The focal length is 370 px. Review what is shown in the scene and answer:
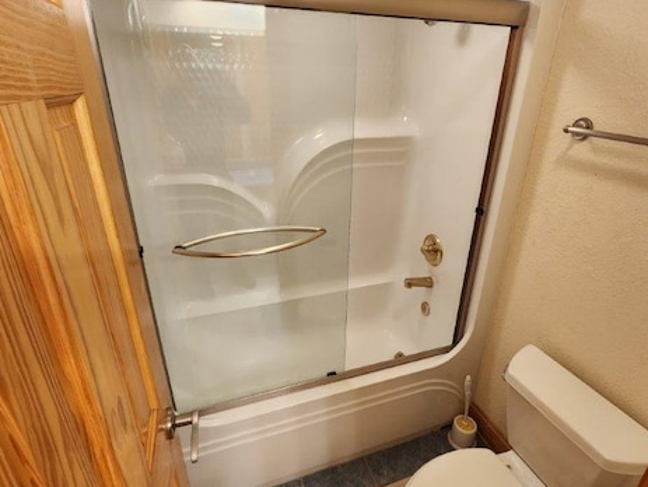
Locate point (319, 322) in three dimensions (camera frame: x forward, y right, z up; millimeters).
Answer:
(1776, -12, -373)

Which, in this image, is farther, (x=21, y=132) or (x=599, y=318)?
(x=599, y=318)

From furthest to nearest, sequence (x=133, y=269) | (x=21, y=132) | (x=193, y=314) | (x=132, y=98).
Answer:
1. (x=193, y=314)
2. (x=132, y=98)
3. (x=133, y=269)
4. (x=21, y=132)

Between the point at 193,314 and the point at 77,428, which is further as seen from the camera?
the point at 193,314

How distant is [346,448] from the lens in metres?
1.47

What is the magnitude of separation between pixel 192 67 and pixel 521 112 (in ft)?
4.18

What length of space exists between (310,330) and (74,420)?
4.58 ft

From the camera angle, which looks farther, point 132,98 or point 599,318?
point 132,98

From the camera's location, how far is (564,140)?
107 centimetres

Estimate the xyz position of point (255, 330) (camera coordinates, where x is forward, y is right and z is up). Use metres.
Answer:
(1.87, -0.33, -0.43)

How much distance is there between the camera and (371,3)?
93 centimetres

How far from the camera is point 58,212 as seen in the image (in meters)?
0.40

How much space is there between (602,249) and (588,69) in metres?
0.50

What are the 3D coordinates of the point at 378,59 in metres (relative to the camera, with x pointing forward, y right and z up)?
(1.82, 0.28, 0.92)

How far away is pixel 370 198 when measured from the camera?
2.02 metres

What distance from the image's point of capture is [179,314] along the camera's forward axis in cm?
167

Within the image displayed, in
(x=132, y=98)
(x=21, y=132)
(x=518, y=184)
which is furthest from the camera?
(x=132, y=98)

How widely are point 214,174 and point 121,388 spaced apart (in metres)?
1.31

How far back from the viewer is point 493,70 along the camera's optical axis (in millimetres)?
1253

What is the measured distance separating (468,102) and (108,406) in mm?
1491

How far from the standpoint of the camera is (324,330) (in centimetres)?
171

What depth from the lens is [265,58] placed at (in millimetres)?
1596

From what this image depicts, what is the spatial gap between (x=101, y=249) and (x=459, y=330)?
4.49 ft
